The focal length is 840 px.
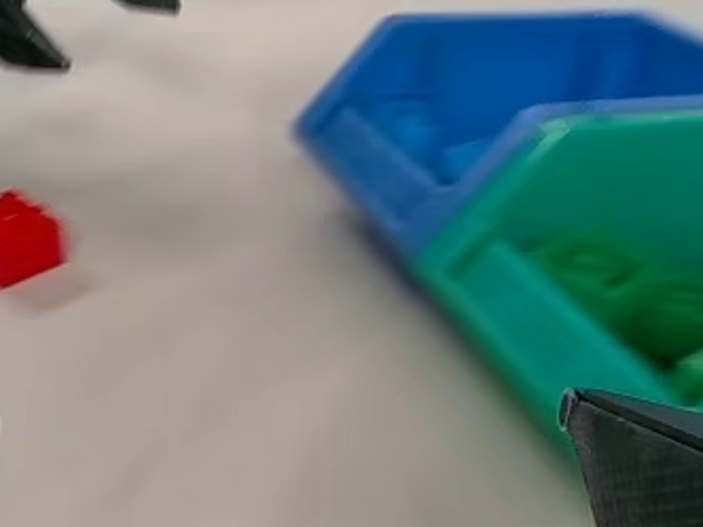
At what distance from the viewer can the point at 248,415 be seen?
0.256 meters

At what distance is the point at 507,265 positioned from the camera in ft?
0.892

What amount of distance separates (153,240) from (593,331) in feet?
0.592

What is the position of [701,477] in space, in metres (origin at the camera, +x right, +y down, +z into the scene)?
(0.032, 0.019, 0.078)

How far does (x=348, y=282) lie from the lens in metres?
0.330

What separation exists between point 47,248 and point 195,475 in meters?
0.125

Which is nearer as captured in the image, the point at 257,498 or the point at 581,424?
the point at 581,424

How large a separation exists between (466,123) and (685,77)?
9.6 centimetres

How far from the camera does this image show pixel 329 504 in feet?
0.751

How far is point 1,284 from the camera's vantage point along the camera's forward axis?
29.7cm

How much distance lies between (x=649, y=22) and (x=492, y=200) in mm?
189

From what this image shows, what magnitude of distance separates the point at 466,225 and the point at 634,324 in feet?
0.201

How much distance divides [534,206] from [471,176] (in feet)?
0.077

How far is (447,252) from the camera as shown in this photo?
286mm

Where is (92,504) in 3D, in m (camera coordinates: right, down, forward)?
(-0.070, 0.065, 0.216)

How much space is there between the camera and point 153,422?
0.814ft

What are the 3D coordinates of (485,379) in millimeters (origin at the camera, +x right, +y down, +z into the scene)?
(44, 39, 285)

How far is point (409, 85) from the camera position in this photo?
15.40 inches

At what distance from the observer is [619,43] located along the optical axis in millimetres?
433
